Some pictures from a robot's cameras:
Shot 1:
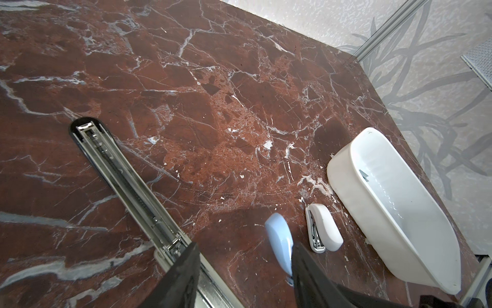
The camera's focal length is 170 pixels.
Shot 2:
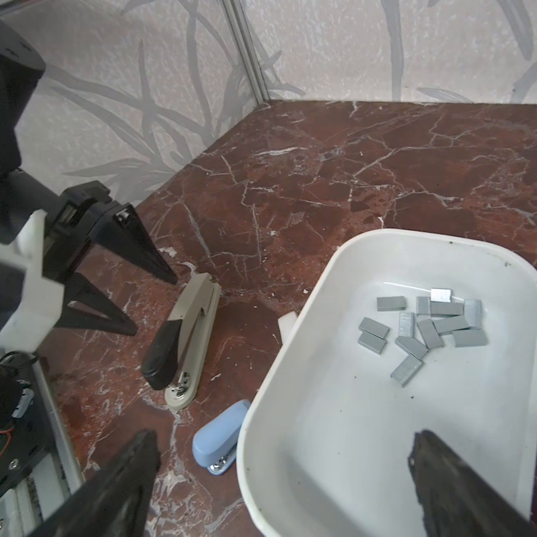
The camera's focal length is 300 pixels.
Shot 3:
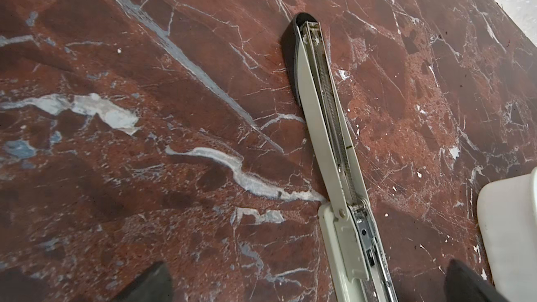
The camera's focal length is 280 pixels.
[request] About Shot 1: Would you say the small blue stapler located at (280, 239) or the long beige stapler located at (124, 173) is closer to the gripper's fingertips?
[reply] The small blue stapler.
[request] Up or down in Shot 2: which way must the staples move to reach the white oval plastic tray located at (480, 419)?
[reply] Down.
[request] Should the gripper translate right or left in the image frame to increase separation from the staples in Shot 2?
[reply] Left.
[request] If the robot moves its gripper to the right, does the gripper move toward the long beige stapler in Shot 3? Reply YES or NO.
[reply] YES.
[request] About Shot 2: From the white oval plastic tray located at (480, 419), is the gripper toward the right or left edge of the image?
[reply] Left.
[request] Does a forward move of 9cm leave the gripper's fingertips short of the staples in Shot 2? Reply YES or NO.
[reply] YES.
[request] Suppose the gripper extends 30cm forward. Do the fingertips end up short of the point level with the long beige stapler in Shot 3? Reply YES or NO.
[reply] NO.
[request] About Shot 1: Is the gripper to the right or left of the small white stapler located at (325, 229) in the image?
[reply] Left.
